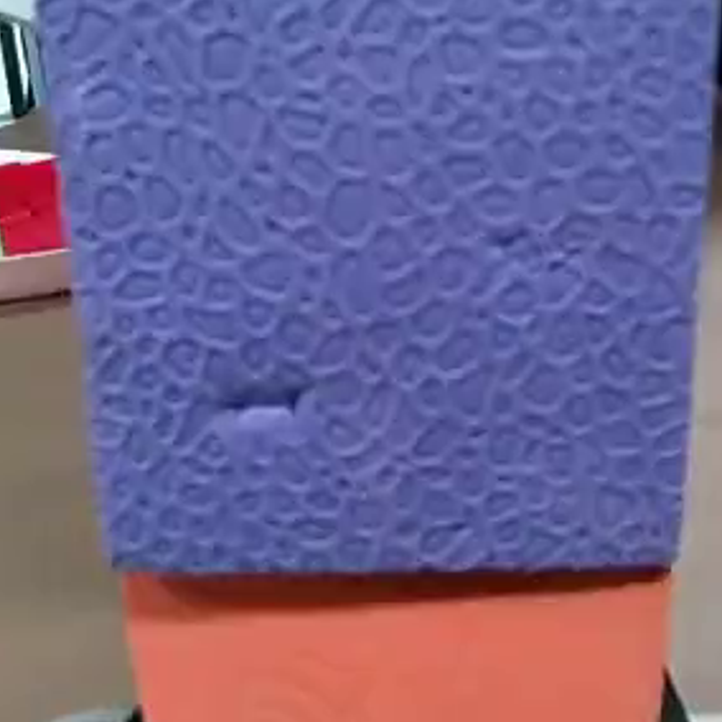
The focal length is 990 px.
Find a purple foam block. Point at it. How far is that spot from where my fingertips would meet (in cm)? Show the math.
Where the fingertips would meet: at (430, 652), depth ≈ 15.6 cm
Purple foam block: at (385, 191), depth ≈ 8.5 cm
Ahead = object depth - fingertip depth = 8.5 - 15.6 = -7.1 cm
Right of the fingertips ≈ 0.0 cm
Down from the fingertips ≈ -6.3 cm
Straight-line distance = √(ahead² + right² + down²) = √((-7.1)² + 0.0² + (-6.3)²) = 9.5 cm
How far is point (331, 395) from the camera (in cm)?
9.1
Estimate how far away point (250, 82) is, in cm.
8.2
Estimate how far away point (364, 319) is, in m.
0.088
